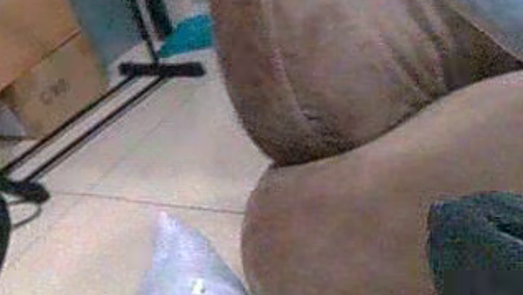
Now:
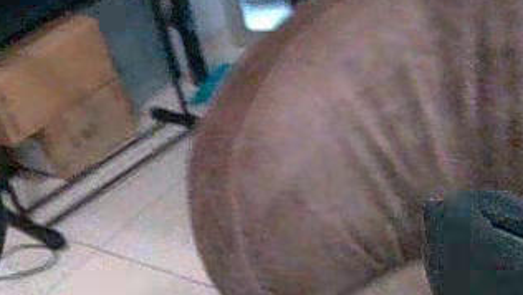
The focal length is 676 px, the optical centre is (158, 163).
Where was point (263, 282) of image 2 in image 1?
[307, 110]
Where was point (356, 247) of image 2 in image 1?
[400, 70]
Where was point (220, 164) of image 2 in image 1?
out of view
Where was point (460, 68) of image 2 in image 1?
out of view
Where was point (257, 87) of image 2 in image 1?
out of view
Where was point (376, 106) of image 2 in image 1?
out of view
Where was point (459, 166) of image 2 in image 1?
out of view
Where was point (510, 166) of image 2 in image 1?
out of view
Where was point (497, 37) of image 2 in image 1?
out of view
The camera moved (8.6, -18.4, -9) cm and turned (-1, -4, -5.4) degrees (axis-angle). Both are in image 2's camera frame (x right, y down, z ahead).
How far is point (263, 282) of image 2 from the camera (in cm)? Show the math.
Same point in image 1: (307, 110)
Lens distortion: small
Without the rotation = (307, 110) rotated by (1, 4, 5.4) degrees = (363, 114)
Disparity in y = 114 − 282 = -168 px
Pixels from centre = 114 − 163 = -49 px
Depth = (focal length × move down − pixels from centre × move ahead) ÷ disparity = (676 × (-18.4) − (-49) × (-9)) ÷ (-168) = (-12438.4 − 441) ÷ (-168) = -12879.4 ÷ (-168) = 76.7 cm
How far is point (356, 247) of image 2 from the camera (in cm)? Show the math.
Same point in image 1: (400, 70)
Lens distortion: small
Without the rotation = (400, 70) rotated by (1, 4, 5.4) degrees = (464, 81)
Disparity in y = 81 − 247 = -166 px
Pixels from centre = 81 − 163 = -82 px
Depth = (focal length × move down − pixels from centre × move ahead) ÷ disparity = (676 × (-18.4) − (-82) × (-9)) ÷ (-166) = (-12438.4 − 738) ÷ (-166) = -13176.4 ÷ (-166) = 79.4 cm
